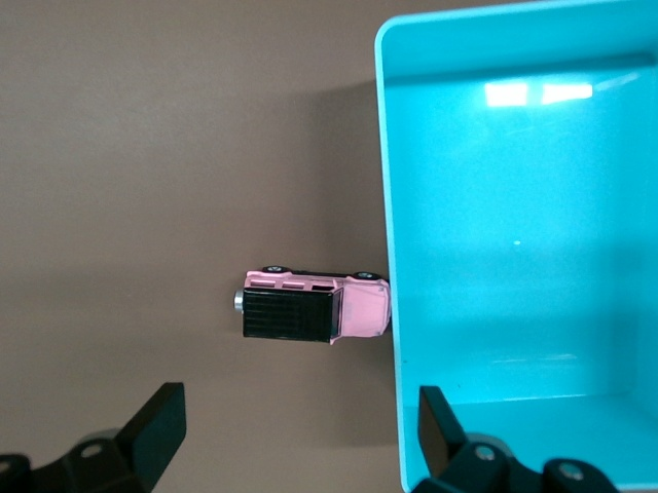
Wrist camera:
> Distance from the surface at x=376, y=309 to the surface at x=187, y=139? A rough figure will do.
Approximately 8 inches.
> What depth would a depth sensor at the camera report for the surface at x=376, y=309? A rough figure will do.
12 inches from the camera.
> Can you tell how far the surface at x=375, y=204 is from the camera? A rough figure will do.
Around 12 inches.
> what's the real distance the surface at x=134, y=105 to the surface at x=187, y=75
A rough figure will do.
2 inches or so.
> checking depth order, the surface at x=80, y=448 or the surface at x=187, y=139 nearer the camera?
The surface at x=80, y=448, it seems.
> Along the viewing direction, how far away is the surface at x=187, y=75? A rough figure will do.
12 inches, roughly.
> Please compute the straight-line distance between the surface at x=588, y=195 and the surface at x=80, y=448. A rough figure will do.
They're about 14 inches apart.
